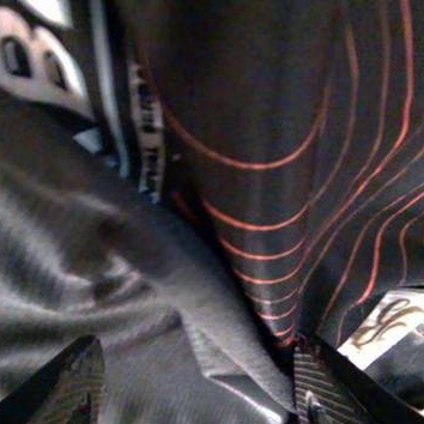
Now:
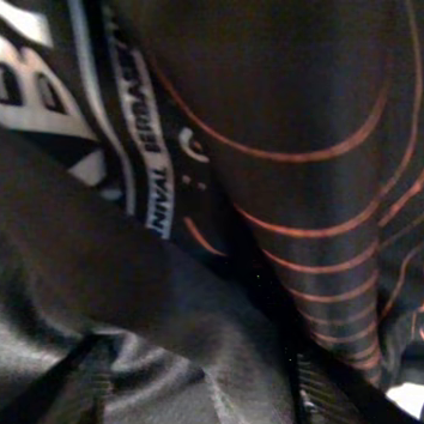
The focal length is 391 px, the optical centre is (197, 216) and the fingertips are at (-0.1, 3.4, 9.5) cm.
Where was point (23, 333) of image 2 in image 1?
[16, 285]
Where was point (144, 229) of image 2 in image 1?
[136, 193]
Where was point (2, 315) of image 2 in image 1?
out of view
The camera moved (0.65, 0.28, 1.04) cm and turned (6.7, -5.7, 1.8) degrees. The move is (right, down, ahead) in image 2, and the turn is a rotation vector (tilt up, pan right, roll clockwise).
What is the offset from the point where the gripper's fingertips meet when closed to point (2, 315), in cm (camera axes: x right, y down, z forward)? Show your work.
In image 1: out of view, so can't triangulate
Estimated depth ≈ 8.4 cm
Right of the camera = (x - centre x) * depth / focal length = (2 - 197) * 8.4 / 391 = -4.2 cm
Down from the camera = (y - centre y) * depth / focal length = (315 - 216) * 8.4 / 391 = 2.1 cm
Offset = (right, down, depth) - fingertips = (-4.2, 2.1, 8.4) - (-0.1, 3.4, 9.5) = (-4.1, -1.3, -1.1) cm
Would the fingertips close on that exact spot? maybe
